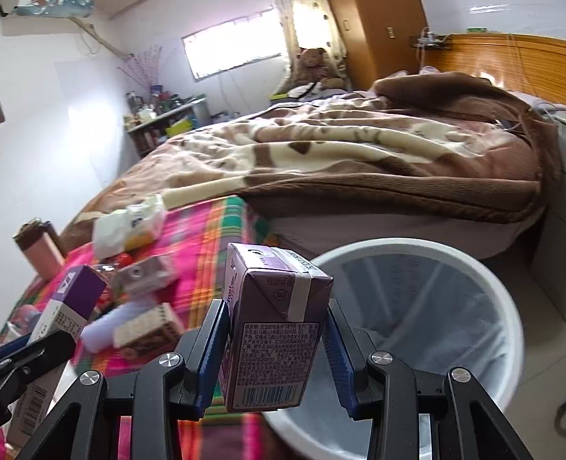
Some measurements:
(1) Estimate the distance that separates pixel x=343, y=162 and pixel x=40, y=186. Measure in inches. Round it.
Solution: About 65 in.
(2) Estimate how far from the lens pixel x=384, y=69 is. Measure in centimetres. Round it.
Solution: Estimated at 161 cm.
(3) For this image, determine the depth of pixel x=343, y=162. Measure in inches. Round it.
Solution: I'd estimate 25 in.
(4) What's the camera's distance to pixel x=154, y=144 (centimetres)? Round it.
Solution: 228 cm from the camera.
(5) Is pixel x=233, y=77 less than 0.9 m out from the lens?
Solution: No
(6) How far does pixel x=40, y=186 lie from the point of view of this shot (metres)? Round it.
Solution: About 1.13 m.
